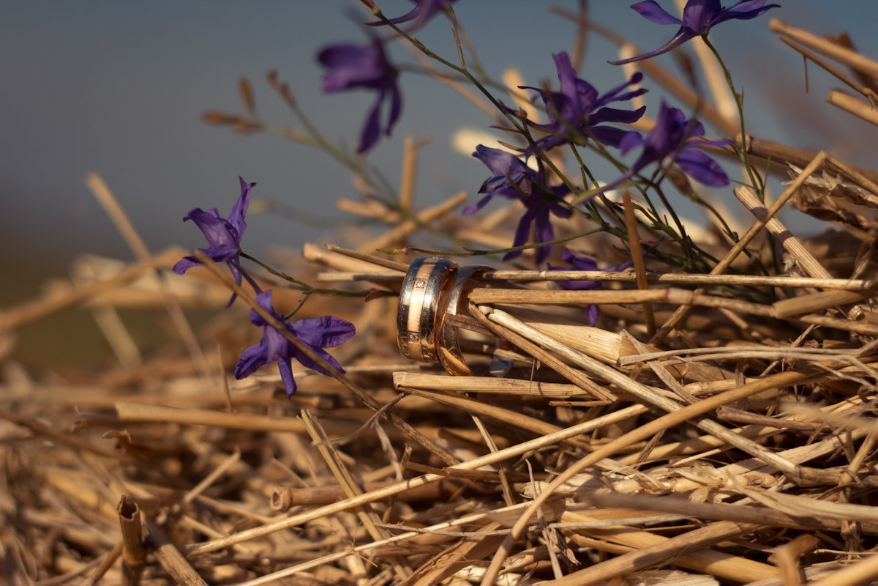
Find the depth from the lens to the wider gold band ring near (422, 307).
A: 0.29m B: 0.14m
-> B
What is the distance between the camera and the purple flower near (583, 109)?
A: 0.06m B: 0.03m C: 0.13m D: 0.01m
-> C
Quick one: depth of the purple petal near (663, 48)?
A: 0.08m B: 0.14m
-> B
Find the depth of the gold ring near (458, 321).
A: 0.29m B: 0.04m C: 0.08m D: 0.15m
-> D
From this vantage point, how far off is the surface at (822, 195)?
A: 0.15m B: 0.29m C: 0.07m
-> A
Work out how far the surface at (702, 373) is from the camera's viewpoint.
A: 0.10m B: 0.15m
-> B
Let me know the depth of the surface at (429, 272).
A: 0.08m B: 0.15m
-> B
